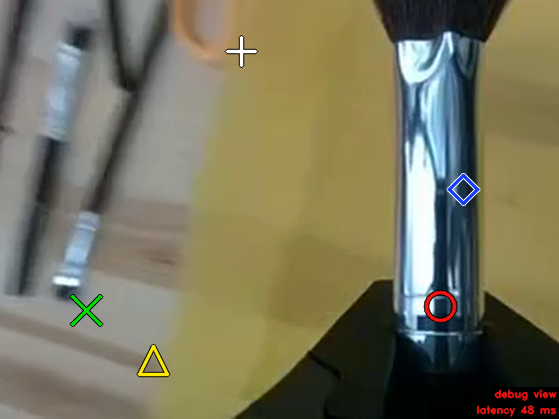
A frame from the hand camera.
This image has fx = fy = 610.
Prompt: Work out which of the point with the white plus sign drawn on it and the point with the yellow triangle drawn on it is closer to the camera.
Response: point with the white plus sign drawn on it

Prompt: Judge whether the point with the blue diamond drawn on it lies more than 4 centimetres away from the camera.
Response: Yes

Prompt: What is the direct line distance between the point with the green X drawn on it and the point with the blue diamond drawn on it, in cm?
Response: 25.1

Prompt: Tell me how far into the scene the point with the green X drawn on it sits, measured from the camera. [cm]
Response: 29.9

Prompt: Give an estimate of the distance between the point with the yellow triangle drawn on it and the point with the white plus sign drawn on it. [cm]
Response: 14.8

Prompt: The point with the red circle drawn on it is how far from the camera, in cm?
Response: 8.0

